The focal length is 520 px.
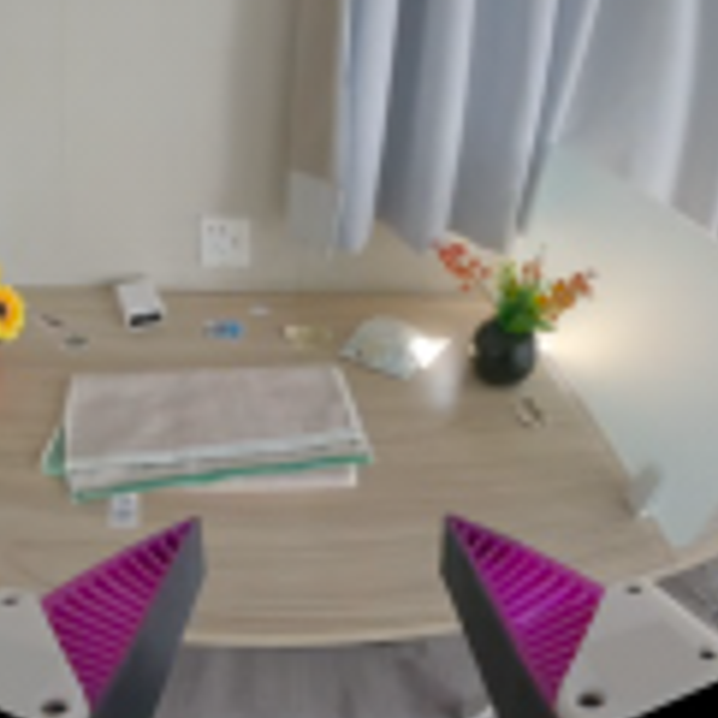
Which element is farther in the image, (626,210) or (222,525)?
(626,210)

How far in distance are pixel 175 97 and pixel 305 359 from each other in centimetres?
45.0

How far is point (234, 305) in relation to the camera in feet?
2.81

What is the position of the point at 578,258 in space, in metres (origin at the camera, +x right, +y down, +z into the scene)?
(0.333, -0.148, 0.726)

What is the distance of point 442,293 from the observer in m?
0.98

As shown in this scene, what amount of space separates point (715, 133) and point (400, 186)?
0.68m

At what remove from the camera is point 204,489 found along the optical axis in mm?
537

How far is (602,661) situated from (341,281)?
873 millimetres

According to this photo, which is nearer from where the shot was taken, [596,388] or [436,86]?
[436,86]

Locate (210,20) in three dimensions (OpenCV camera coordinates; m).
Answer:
(-0.212, -0.496, 0.623)

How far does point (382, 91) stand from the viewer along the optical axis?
2.027ft

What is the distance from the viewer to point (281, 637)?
416mm

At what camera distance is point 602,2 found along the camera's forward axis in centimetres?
64.4

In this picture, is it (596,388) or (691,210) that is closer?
(596,388)

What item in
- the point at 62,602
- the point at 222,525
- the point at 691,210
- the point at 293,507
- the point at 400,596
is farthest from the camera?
the point at 691,210

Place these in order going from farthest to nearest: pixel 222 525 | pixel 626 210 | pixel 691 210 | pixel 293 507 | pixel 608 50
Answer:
pixel 691 210
pixel 608 50
pixel 626 210
pixel 293 507
pixel 222 525

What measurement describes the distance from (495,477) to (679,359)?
0.27 m

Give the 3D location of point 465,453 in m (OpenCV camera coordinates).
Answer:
(0.135, 0.120, 0.638)

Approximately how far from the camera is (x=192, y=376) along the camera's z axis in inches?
25.80

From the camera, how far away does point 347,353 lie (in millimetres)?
777

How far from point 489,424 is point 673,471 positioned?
0.26 metres

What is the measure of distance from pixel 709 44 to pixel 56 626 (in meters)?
1.18

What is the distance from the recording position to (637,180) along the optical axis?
81.1cm
